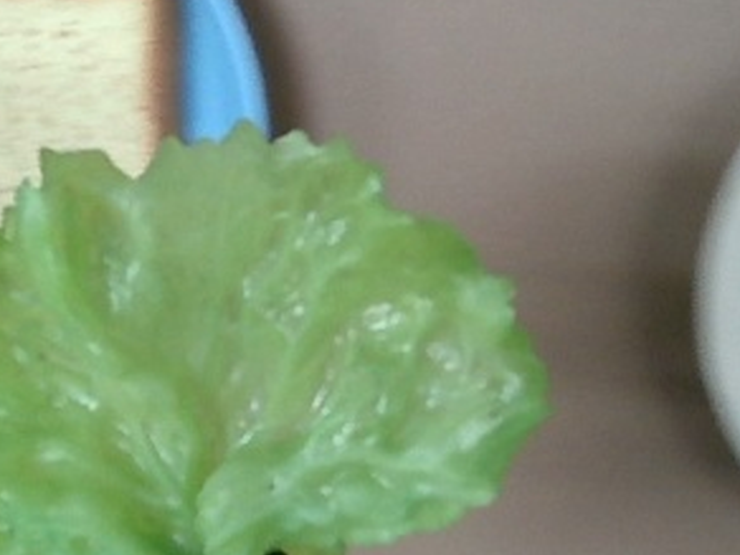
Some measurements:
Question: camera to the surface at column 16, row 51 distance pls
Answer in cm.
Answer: around 34.0cm

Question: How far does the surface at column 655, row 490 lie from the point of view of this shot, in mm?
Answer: around 348mm

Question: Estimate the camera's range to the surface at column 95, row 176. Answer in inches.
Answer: around 5.8in

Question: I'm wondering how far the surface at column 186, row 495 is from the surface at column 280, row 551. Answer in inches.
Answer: around 0.9in

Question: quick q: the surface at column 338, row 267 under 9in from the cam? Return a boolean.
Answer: true

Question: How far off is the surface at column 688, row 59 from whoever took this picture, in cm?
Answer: around 30.2cm

